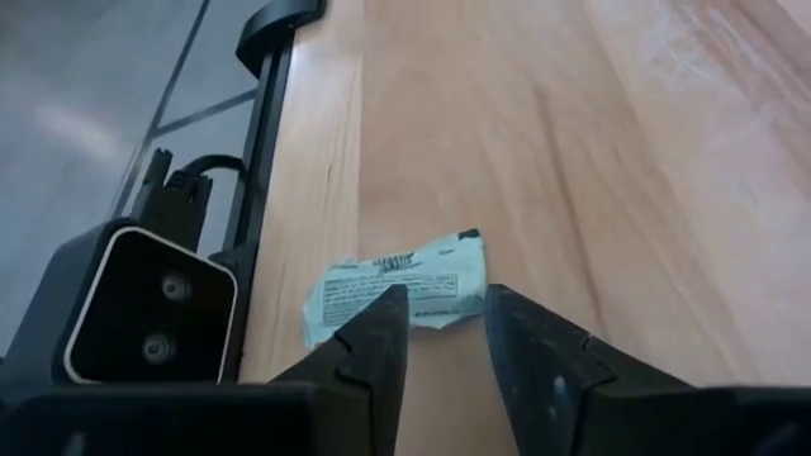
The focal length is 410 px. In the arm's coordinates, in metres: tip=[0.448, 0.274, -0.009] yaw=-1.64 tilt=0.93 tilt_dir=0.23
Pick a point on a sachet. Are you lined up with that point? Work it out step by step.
Sachet: pixel (437, 281)
Where the gripper would land if it went straight down: (446, 299)
Offset right in the picture ~ 0.001 m
Offset up in the picture ~ 0.002 m
Picture right, in the arm's axes = (cos(yaw), sin(yaw)) = (cos(-1.64), sin(-1.64)) = (-0.069, -0.998)
Picture up, in the arm's axes = (-sin(yaw), cos(yaw)) = (0.998, -0.069)
Move = offset right * picture right + offset up * picture up = 0.001 * (-0.069, -0.998) + 0.002 * (0.998, -0.069) = (0.002, -0.001) m
Target = tip + move = (0.448, 0.274) + (0.002, -0.001) = (0.450, 0.273) m
Distance to move = sqrt(0.002**2 + (-0.001)**2) = 0.002 m
Lined up (within 0.02 m)? 0.002 < 0.02, so yes
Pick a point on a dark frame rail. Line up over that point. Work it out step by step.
Dark frame rail: pixel (259, 139)
Where the gripper would land if it went straight down: (446, 299)
Offset right in the picture ~ -0.068 m
Offset up in the picture ~ 0.069 m
Picture right, in the arm's axes = (cos(yaw), sin(yaw)) = (cos(-1.64), sin(-1.64)) = (-0.069, -0.998)
Picture up, in the arm's axes = (-sin(yaw), cos(yaw)) = (0.998, -0.069)
Move = offset right * picture right + offset up * picture up = -0.068 * (-0.069, -0.998) + 0.069 * (0.998, -0.069) = (0.074, 0.063) m
Target = tip + move = (0.448, 0.274) + (0.074, 0.063) = (0.522, 0.337) m
Distance to move = sqrt(0.074**2 + 0.063**2) = 0.097 m
Lined up already (within 0.02 m)? 0.097 >= 0.02, so no
